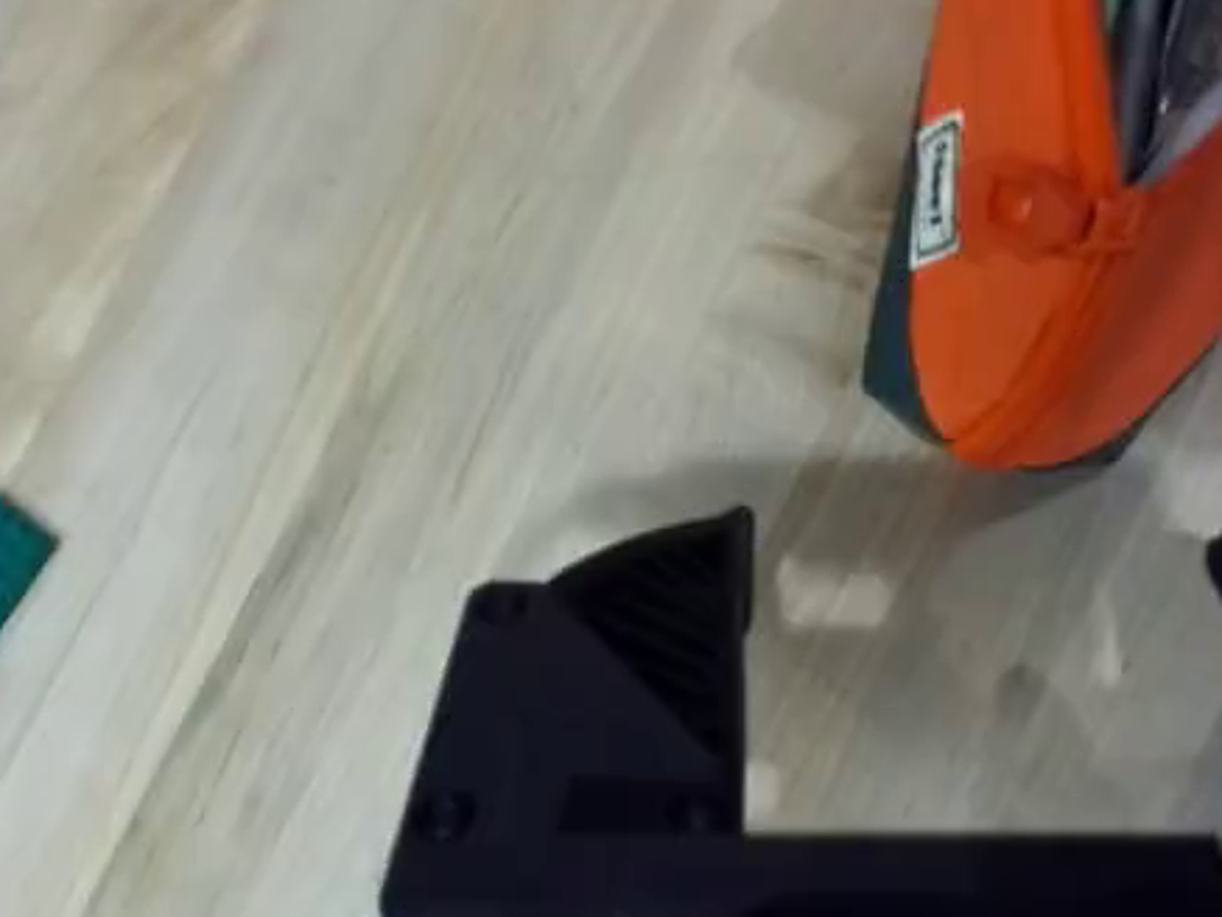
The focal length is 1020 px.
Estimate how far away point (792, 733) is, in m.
0.298
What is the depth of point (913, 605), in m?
0.298
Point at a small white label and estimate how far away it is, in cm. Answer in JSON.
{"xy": [940, 135], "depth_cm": 26.5}
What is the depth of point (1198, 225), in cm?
22.7
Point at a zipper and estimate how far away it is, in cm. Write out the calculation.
Pixel: (1083, 208)
Endpoints: (993, 206), (1130, 243)
Span in pixels = sqrt((1130 - 993)**2 + (243 - 206)**2) = 142 px
True span ~ 3.0 cm
Depth = focal length * true span / span in pixels = 1020 * 3.0 / 142 = 21.5 cm
